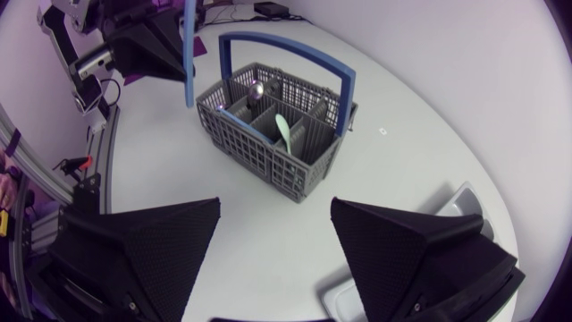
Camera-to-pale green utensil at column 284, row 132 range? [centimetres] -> 25.0 centimeters
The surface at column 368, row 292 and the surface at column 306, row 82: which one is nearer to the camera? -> The surface at column 368, row 292
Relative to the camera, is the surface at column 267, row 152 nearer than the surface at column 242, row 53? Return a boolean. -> True
